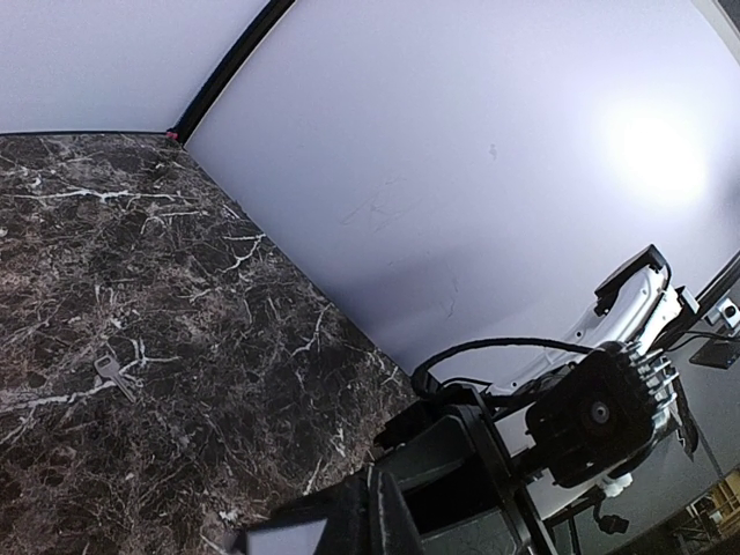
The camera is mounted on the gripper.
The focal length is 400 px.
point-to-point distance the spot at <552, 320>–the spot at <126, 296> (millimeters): 695
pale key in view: yes
